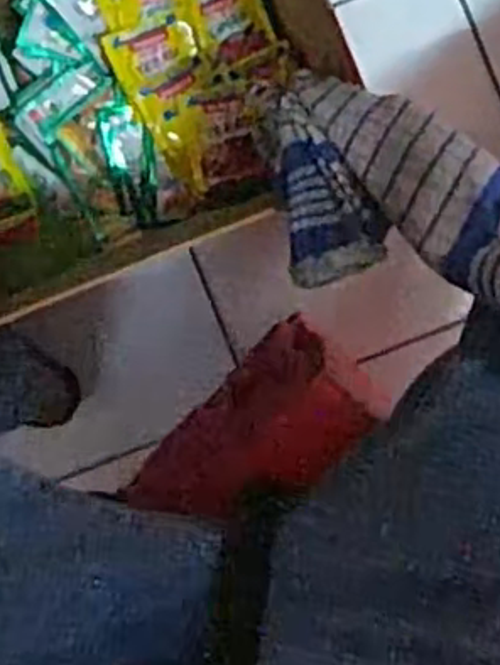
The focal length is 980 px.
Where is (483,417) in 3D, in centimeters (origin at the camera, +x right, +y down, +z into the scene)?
(12.2, 4.3, 51.6)

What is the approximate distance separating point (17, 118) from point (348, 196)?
365 millimetres

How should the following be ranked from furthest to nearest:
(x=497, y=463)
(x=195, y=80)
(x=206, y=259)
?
(x=206, y=259), (x=195, y=80), (x=497, y=463)

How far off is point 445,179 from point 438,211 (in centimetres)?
2.0

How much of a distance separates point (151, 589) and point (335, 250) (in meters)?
0.203

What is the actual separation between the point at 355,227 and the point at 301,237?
0.031 meters

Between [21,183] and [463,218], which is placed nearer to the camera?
[463,218]

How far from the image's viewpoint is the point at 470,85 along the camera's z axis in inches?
33.34

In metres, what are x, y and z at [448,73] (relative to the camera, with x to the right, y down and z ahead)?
(0.177, -0.231, 0.851)

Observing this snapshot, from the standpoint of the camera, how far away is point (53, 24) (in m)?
0.760

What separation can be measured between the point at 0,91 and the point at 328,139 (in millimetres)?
360

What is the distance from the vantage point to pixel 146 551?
1.608 ft

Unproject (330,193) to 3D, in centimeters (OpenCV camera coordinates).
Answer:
(4.5, -7.9, 54.5)

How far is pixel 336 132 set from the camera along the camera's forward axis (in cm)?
54.9

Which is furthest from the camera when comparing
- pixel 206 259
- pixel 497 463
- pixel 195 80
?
pixel 206 259

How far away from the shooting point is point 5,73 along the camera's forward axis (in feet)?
2.619

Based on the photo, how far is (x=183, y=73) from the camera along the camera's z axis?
0.759 meters

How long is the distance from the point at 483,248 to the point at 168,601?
23.7cm

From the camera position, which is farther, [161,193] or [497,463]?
[161,193]

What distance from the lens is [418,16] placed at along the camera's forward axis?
0.921 meters

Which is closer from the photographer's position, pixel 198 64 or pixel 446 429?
pixel 446 429

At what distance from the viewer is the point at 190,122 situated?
757 millimetres

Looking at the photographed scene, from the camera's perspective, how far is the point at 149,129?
2.506ft
